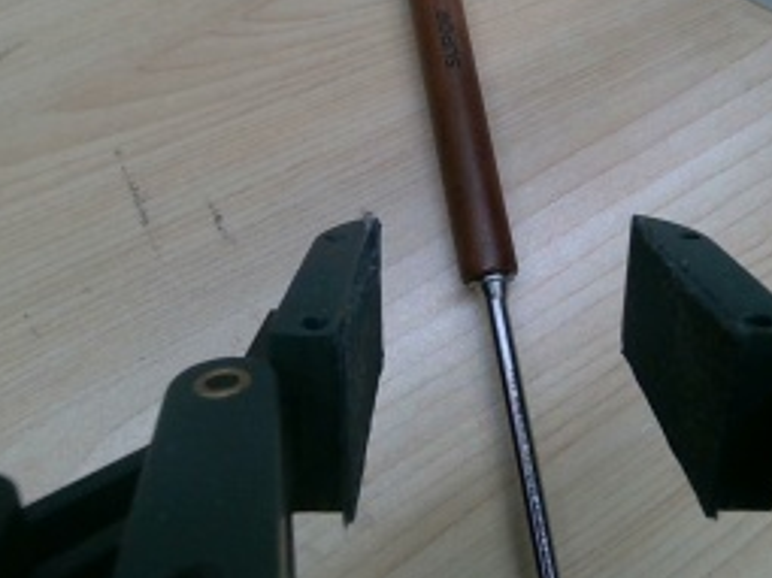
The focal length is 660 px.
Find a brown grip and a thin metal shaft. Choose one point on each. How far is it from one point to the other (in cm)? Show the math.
Brown grip: at (464, 149), depth ≈ 20.1 cm
Thin metal shaft: at (494, 282), depth ≈ 19.0 cm
Offset across the image ≈ 4.1 cm
Depth offset = 20.1 − 19.0 = 1.1 cm
Straight-line distance = √(offset across the image² + depth offset²) = √(4.1² + 1.1²) = 4.2 cm
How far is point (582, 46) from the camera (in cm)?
23.2
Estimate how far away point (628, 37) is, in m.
0.23
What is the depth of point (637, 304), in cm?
10.3
